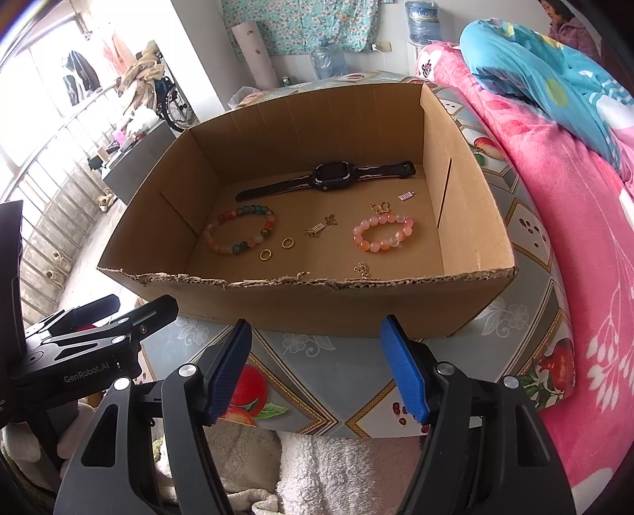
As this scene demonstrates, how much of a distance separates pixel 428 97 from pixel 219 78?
1930 mm

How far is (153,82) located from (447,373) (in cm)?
233.0

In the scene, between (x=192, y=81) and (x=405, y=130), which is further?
(x=192, y=81)

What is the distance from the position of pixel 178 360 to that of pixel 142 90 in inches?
84.57

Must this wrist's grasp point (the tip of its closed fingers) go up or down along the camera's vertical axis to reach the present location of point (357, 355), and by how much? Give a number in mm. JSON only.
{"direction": "down", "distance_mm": 40}

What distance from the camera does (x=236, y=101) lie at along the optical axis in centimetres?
152.0

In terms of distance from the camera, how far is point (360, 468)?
0.482ft

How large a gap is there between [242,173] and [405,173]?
0.741 feet

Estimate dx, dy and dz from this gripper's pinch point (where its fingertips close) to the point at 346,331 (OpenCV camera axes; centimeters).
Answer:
(2.3, 1.6, 4.7)

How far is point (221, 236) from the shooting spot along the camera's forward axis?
0.953 feet

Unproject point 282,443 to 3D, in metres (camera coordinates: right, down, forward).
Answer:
(-0.033, 0.187, 0.200)

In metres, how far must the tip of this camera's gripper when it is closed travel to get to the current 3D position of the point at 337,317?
0.018

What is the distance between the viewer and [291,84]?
1762mm

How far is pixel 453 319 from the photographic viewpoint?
127 millimetres

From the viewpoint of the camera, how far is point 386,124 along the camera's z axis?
0.236m

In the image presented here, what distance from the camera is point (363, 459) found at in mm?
151

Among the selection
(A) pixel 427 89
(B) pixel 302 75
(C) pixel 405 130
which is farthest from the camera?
(B) pixel 302 75

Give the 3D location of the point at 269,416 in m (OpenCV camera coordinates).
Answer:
(-0.038, 0.131, 0.175)

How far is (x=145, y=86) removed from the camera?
120.3 cm

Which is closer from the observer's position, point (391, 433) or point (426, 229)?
point (391, 433)

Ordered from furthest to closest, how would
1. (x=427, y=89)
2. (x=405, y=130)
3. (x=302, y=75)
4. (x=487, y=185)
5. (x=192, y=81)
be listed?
(x=302, y=75) → (x=192, y=81) → (x=405, y=130) → (x=427, y=89) → (x=487, y=185)

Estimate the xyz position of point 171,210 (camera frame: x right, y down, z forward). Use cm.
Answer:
(-17.1, -6.2, 25.3)

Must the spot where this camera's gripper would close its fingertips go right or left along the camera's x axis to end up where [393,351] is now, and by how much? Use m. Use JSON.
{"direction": "right", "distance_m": 0.033}

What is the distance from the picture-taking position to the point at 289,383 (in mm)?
186

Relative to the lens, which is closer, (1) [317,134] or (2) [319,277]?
(2) [319,277]

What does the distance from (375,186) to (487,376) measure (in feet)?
0.755

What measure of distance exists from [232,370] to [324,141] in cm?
26.9
